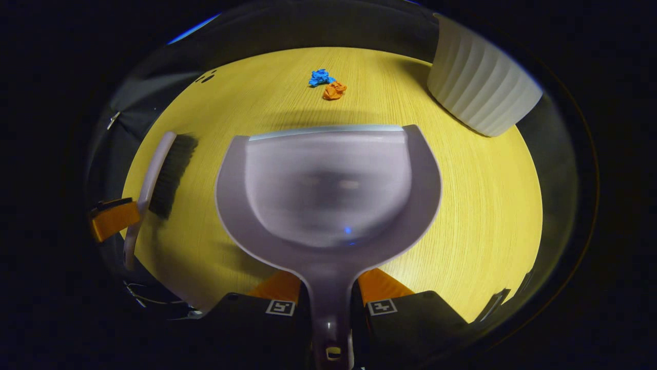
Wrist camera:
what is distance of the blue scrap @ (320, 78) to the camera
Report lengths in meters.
0.207 m.

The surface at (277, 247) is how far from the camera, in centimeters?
13.0 cm.

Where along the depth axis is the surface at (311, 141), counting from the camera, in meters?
0.172 m.

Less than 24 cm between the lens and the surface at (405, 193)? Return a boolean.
True

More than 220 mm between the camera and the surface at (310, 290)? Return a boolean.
False

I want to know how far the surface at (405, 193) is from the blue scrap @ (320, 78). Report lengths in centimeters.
23.2 cm.

